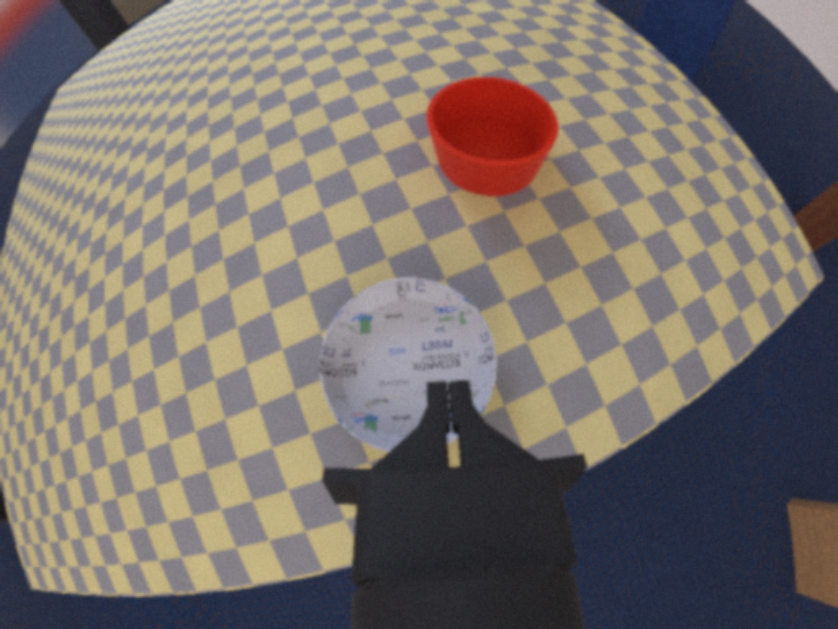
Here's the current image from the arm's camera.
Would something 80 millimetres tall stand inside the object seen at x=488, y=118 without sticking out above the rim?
No.
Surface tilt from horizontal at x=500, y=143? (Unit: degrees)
0
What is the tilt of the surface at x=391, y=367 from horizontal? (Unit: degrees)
0
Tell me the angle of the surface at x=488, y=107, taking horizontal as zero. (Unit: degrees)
82
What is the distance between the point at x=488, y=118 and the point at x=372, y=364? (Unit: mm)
222
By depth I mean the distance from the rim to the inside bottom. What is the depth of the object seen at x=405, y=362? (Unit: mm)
15
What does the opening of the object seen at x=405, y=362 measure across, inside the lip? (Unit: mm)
103
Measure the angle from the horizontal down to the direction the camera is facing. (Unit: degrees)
74
